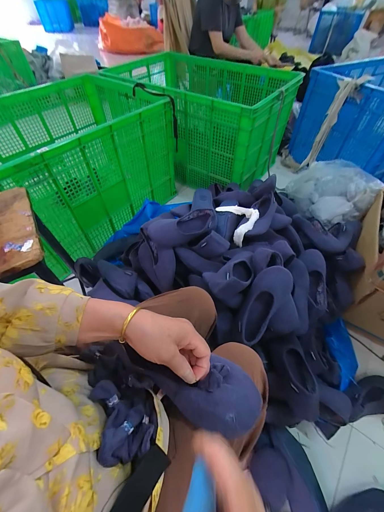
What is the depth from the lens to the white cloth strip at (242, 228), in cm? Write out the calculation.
Edge pixels: (215, 211), (258, 211)
Physical span across the line of sight ≈ 16.1 cm
Span in pixels = 258 − 215 = 43 px
Focal length ≈ 220 px
Distance from the camera = focal length × physical span ÷ span in pixels = 220 × 16.1 ÷ 43 = 82.4 cm
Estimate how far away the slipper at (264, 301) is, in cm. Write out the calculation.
Edge pixels: (275, 265), (275, 334)
Physical span across the line of sight ≈ 19.0 cm
Span in pixels = 334 − 265 = 69 px
Distance from the camera = focal length × physical span ÷ span in pixels = 220 × 19.0 ÷ 69 = 60.6 cm
